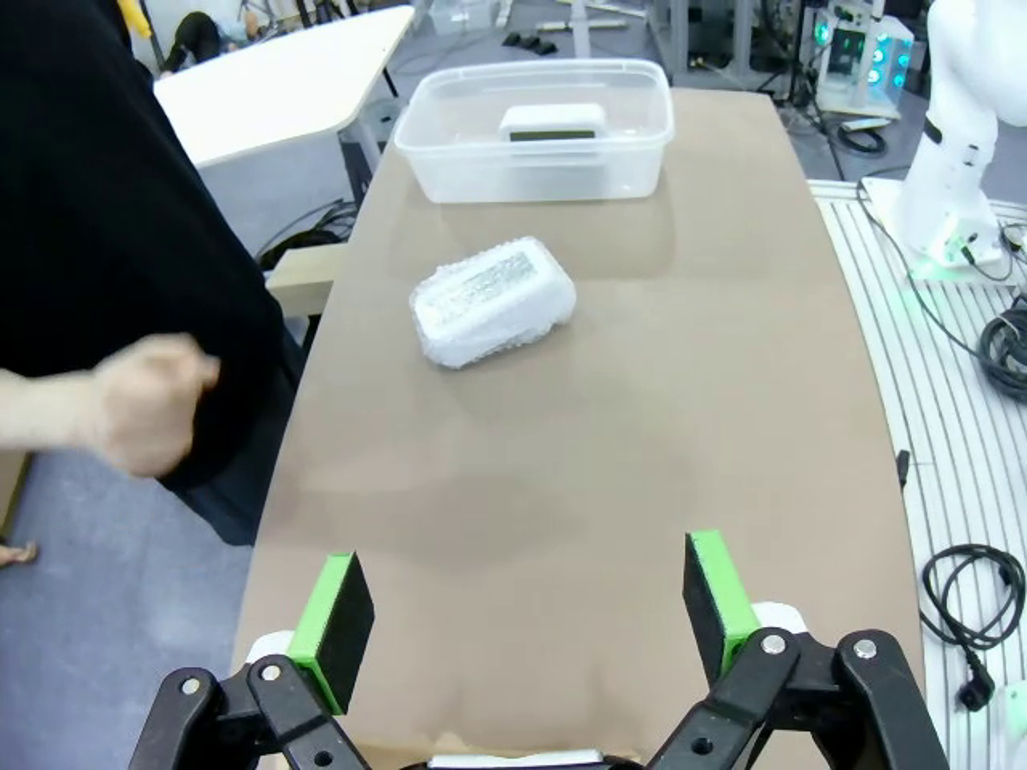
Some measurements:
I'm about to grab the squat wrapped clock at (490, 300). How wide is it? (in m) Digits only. 0.100
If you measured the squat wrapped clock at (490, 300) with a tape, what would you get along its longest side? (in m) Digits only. 0.152
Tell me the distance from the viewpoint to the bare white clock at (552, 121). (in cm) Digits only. 67.6
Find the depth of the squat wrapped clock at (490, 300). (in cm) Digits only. 53.9
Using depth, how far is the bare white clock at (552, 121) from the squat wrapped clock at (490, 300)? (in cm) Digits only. 29.8
